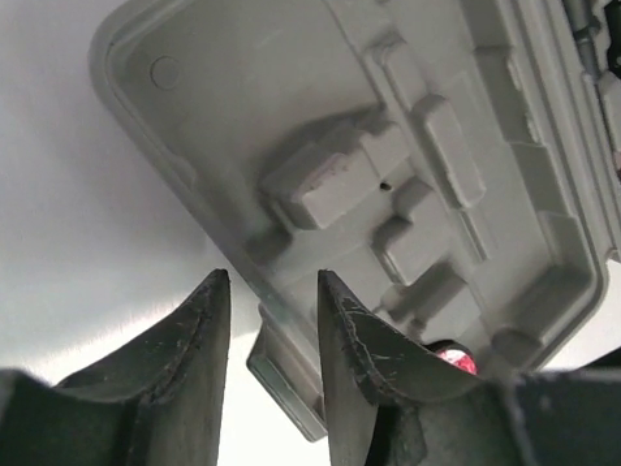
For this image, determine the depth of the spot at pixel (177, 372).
7.7 centimetres
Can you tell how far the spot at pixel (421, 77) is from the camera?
16.2 centimetres
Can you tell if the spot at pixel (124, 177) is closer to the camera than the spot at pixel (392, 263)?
yes
